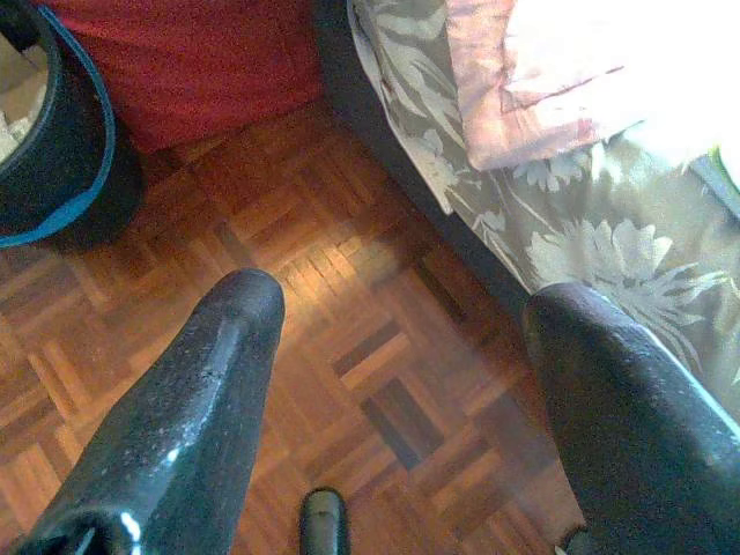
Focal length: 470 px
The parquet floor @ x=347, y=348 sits twenty-nine inches from the camera.
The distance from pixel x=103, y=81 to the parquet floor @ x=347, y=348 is twenty inches.
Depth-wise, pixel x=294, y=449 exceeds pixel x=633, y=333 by twenty-five inches.
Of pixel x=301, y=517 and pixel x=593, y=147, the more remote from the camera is pixel x=301, y=517.
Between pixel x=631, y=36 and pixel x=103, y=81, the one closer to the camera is pixel x=631, y=36.
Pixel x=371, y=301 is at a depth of thirty inches.
